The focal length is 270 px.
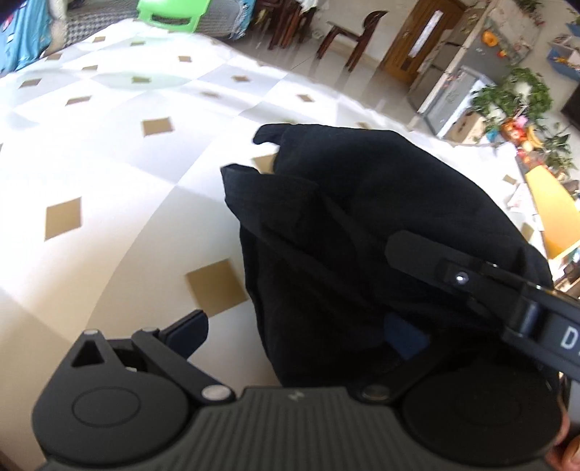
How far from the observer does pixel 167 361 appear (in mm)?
71

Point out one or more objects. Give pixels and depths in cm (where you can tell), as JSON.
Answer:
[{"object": "black garment", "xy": [348, 231]}, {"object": "counter", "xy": [108, 188], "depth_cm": 22.3}]

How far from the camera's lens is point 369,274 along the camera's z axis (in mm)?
130

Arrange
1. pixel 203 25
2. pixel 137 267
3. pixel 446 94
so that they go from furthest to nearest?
1. pixel 446 94
2. pixel 203 25
3. pixel 137 267

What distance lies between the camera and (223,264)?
0.23 meters

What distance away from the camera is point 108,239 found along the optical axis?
197 mm

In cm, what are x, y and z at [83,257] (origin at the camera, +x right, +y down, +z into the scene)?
(-18.0, 0.7, 17.7)

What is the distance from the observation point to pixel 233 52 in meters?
0.65

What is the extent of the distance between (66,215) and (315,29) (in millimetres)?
4215

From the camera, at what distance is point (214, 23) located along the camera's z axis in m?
1.08

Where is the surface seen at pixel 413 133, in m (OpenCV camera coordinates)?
(0.370, -0.367, 0.742)

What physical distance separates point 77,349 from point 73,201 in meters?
0.21

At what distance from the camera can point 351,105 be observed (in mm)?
690

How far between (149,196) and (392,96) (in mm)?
2778

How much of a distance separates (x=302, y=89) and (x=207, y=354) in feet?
2.24

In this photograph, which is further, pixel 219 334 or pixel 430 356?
pixel 219 334

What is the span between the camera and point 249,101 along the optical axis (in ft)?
1.61

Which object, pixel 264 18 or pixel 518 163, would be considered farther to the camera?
pixel 264 18
